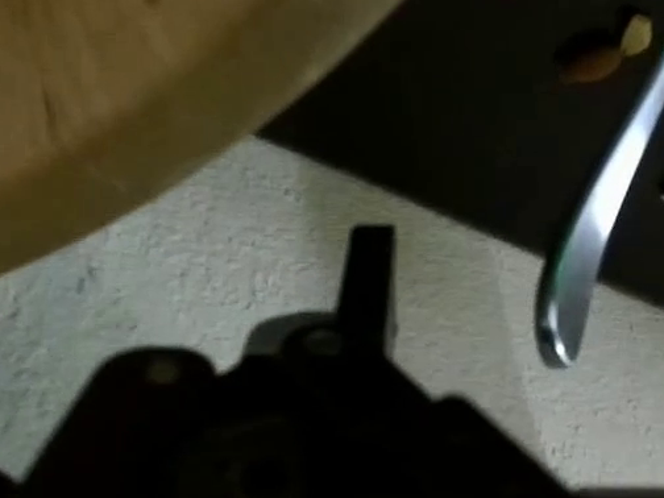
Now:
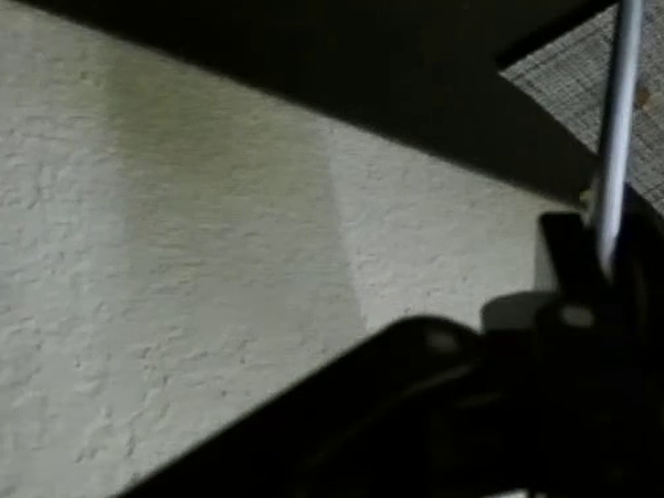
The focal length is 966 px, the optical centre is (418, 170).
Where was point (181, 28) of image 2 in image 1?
[370, 151]
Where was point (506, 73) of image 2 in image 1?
out of view
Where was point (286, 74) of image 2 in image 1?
[460, 196]
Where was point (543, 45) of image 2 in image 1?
out of view
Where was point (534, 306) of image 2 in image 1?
on the gripper
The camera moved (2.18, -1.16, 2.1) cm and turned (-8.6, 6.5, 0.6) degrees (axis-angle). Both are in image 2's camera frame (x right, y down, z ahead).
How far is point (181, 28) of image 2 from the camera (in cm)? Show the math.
In image 1: (370, 151)
Lens distortion: small
With the camera's turn undone = (370, 151) rotated by (8.6, -6.5, -0.6) degrees = (256, 4)
Parallax in x = 256 − 181 = 75 px
Pixels from centre = 256 − 418 = -162 px
Depth = (focal length × move right − pixels from centre × move ahead) / parallax = (966 × 2.18 − (-162) × 2.1) / 75 = (2105.88 − (-340.2)) / 75 = 2446.08 / 75 = 32.6 cm
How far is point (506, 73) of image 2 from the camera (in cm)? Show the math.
In image 1: out of view, so can't triangulate
Estimated depth ≈ 36.9 cm
